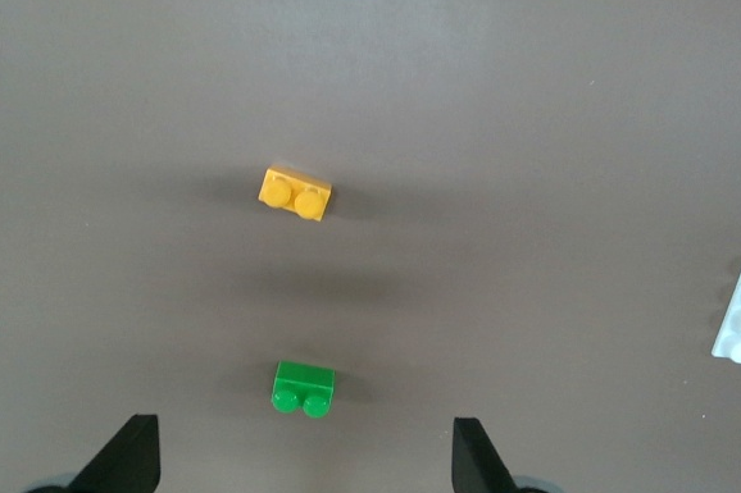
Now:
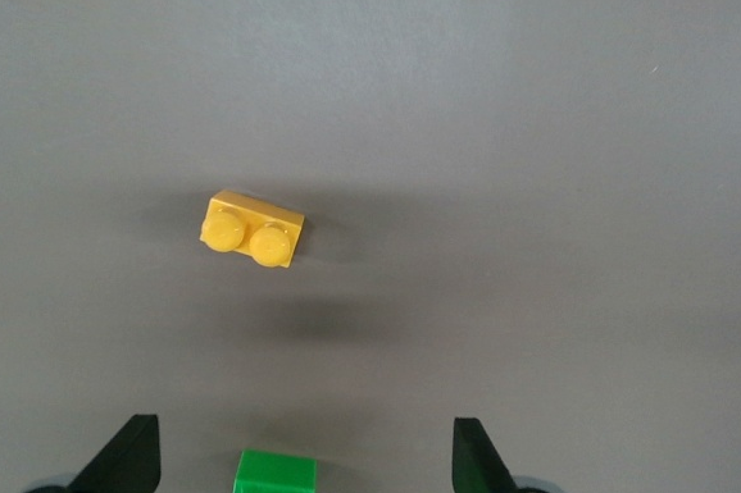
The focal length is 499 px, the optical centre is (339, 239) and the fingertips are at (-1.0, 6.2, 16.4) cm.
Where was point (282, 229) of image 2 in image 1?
[317, 193]
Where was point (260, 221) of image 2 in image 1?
[301, 186]
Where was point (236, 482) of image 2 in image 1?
[276, 379]
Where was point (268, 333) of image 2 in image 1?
[301, 273]
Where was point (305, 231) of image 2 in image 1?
[333, 195]
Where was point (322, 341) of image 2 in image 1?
[342, 279]
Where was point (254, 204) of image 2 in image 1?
[296, 174]
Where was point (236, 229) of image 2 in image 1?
[285, 192]
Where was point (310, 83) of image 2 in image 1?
[339, 88]
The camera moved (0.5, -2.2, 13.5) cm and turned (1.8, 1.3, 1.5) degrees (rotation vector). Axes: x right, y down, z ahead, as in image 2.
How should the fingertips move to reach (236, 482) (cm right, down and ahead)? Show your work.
In image 1: (276, 379)
Lens distortion: small
Without the rotation = (276, 379) rotated by (-1.8, -1.3, -1.5) degrees = (268, 398)
Disparity in y = 398 − 482 = -84 px
Pixels from centre = 398 − 239 = 159 px
Depth = (focal length × move down − pixels from centre × move ahead) / disparity = (499 × (-2.2) − 159 × 13.5) / (-84) = (-1097.8 − 2146.5) / (-84) = -3244.3 / (-84) = 38.6 cm
Right of the camera ≈ -8.1 cm
Down from the camera ≈ 19.0 cm
Offset = (right, down, depth) − fingertips = (-8.1, 19.0, 38.6) − (-1.0, 6.2, 16.4) = (-7.1, 12.8, 22.2) cm
Between the fingers? no
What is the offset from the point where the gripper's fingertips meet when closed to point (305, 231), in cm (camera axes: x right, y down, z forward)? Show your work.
In image 1: (333, 195)
Lens distortion: small
Without the rotation = (333, 195) rotated by (-1.8, -1.3, -1.5) degrees = (321, 211)
Disparity in y = 211 − 231 = -20 px
Pixels from centre = 211 − 239 = -28 px
Depth = (focal length × move down − pixels from centre × move ahead) / disparity = (499 × (-2.2) − (-28) × 13.5) / (-20) = (-1097.8 − (-378)) / (-20) = -719.8 / (-20) = 36.0 cm
Right of the camera = (x − centre x) × depth / focal length = (305 − 339) × 36.0 / 499 = -2.5 cm
Down from the camera = (y − centre y) × depth / focal length = (231 − 239) × 36.0 / 499 = -0.6 cm
Offset = (right, down, depth) − fingertips = (-2.5, -0.6, 36.0) − (-1.0, 6.2, 16.4) = (-1.5, -6.8, 19.6) cm
Between the fingers? no
